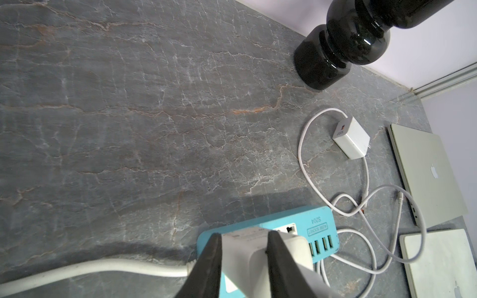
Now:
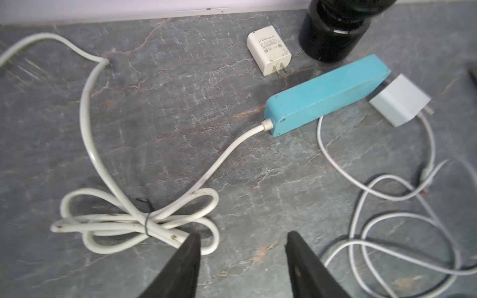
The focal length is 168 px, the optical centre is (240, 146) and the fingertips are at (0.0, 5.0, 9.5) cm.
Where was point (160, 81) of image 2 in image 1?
[143, 35]
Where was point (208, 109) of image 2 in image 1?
[203, 94]
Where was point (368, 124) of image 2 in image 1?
[335, 149]
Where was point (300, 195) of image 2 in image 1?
[286, 205]
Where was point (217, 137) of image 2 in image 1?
[211, 129]
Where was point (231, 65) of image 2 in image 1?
[232, 55]
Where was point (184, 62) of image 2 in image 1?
[179, 26]
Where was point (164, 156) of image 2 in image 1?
[138, 136]
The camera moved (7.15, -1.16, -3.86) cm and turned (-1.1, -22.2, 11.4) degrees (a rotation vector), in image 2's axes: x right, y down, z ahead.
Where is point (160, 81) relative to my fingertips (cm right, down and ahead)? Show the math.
Same point in image 1: (143, 35)
Lens distortion: small
Corrected for the turn = (143, 35) rotated by (1.1, 22.2, -11.4) degrees = (199, 60)
Disparity in x = 199 - 160 = 39 px
Pixels from centre = 199 - 240 = -41 px
Depth = (focal length * move right - pixels from centre * move ahead) / disparity = (168 * 7.15 - (-41) * (-3.86)) / 39 = (1201.2 - 158.26) / 39 = 1042.94 / 39 = 26.7 cm
Right of the camera ≈ -12.7 cm
Down from the camera ≈ -9.8 cm
From the fingertips = (right, down, depth) - fingertips = (-12.7, -9.8, 26.7) - (0.0, 5.0, 9.5) = (-12.7, -14.8, 17.2) cm
If I closed now, would that point be between the fingertips? no
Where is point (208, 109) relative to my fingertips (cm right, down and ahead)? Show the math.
Same point in image 1: (203, 94)
Lens distortion: small
Corrected for the turn = (203, 94) rotated by (1.1, 22.2, -11.4) degrees = (259, 93)
Disparity in x = 259 - 208 = 51 px
Pixels from centre = 259 - 240 = 19 px
Depth = (focal length * move right - pixels from centre * move ahead) / disparity = (168 * 7.15 - 19 * (-3.86)) / 51 = (1201.2 - (-73.34)) / 51 = 1274.54 / 51 = 25.0 cm
Right of the camera ≈ -4.8 cm
Down from the camera ≈ -5.2 cm
From the fingertips = (right, down, depth) - fingertips = (-4.8, -5.2, 25.0) - (0.0, 5.0, 9.5) = (-4.8, -10.2, 15.5) cm
If I closed now, would that point be between the fingertips? no
